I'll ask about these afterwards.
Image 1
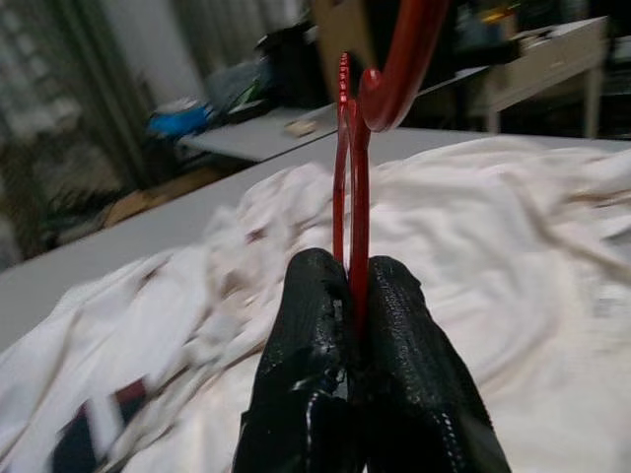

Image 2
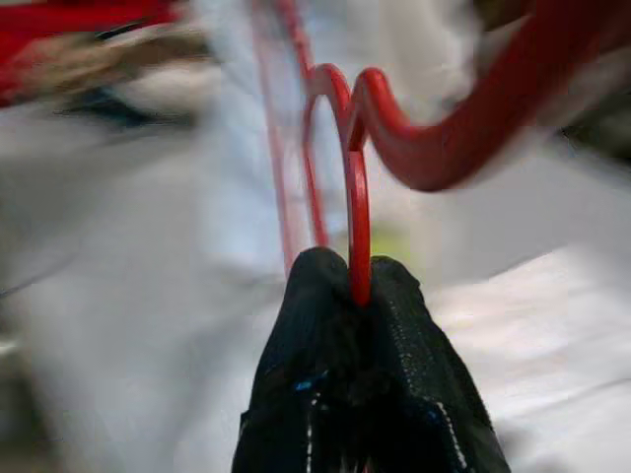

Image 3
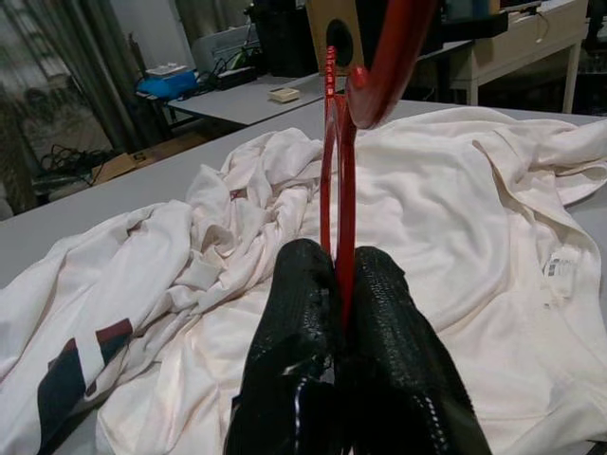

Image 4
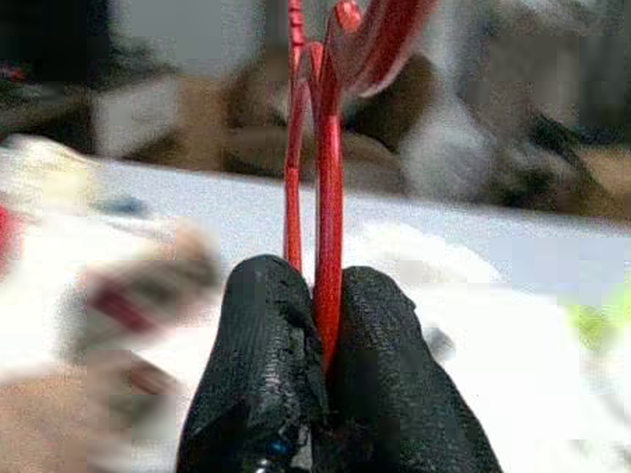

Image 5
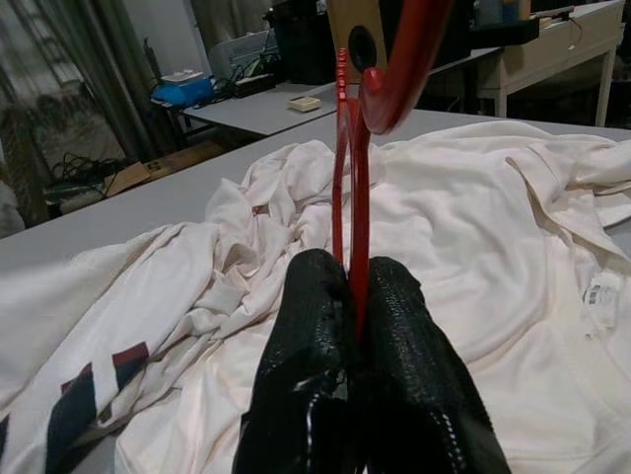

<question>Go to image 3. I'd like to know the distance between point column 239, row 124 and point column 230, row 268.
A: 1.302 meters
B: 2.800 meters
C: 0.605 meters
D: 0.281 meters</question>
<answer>C</answer>
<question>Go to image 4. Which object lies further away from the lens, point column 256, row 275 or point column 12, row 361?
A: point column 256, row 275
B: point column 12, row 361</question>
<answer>B</answer>
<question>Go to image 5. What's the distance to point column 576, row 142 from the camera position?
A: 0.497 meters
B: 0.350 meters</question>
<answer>B</answer>
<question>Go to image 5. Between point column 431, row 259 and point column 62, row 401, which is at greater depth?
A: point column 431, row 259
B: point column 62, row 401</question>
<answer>A</answer>
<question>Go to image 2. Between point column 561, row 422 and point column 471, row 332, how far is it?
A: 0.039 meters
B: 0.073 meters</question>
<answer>B</answer>
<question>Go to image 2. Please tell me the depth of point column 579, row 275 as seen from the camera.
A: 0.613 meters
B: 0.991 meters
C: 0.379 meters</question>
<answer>C</answer>
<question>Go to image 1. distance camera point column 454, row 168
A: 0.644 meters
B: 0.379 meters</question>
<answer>B</answer>
